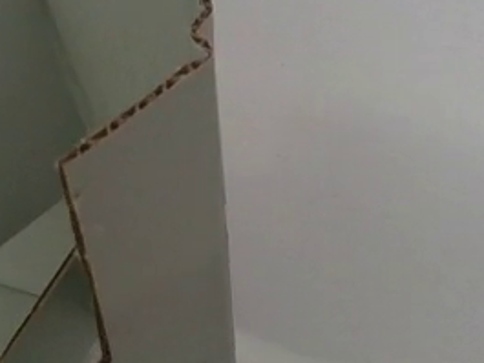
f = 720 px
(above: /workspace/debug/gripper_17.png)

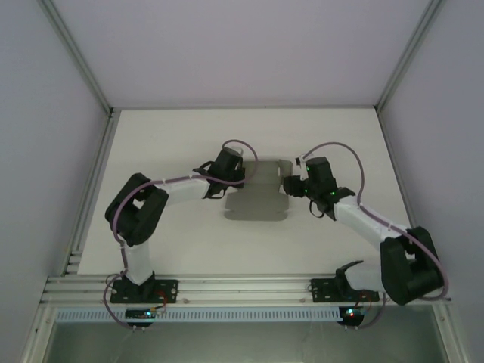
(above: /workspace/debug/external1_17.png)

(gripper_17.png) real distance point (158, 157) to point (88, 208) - 11 mm
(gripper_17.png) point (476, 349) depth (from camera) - 184 mm
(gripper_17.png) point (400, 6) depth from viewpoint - 223 mm
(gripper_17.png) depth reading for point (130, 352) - 96 mm
